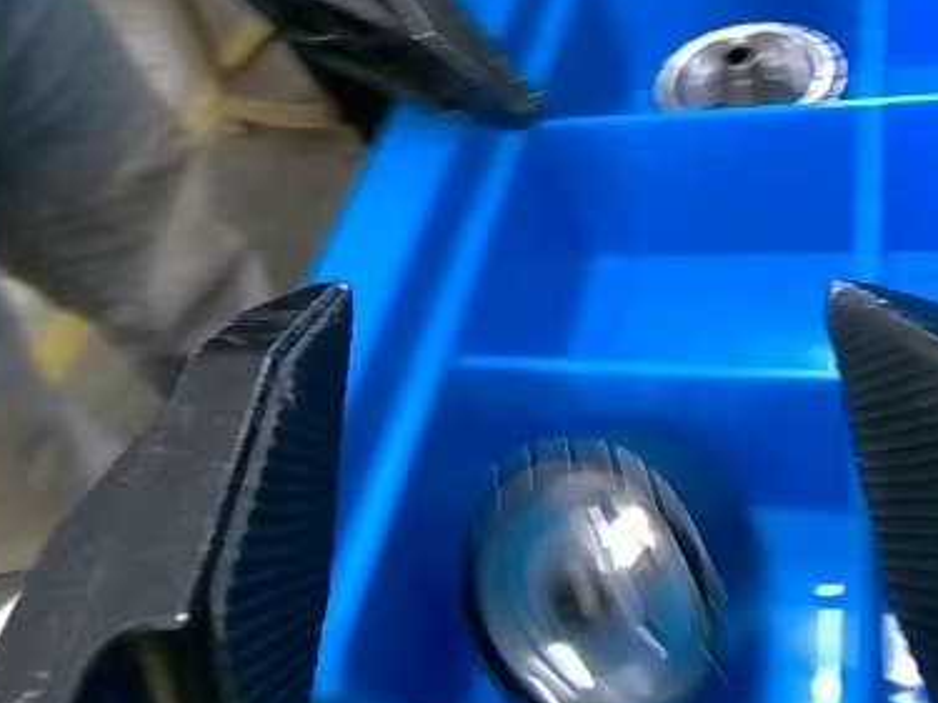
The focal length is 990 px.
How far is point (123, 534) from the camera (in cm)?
6.6
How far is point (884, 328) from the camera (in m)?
0.091
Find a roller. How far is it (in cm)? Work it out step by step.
Pixel: (594, 581)
Edges: (471, 590), (721, 590)
Size in the image = 721 - 471 = 250 px
Actual size ≈ 2.9 cm
Depth = focal length · actual size / size in the image = 990 · 2.9 / 250 = 11.5 cm
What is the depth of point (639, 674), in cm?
11.0
